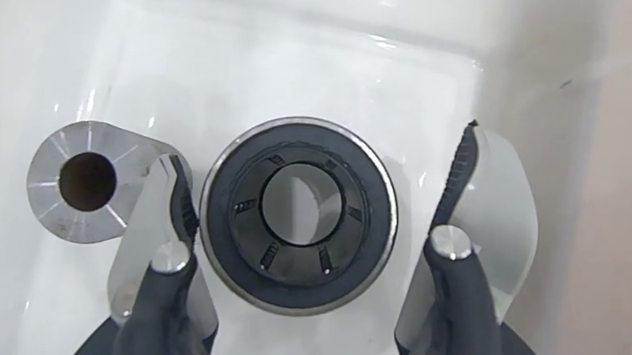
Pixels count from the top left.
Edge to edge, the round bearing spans five centimetres.
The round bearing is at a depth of ten centimetres.
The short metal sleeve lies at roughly twelve centimetres from the camera.
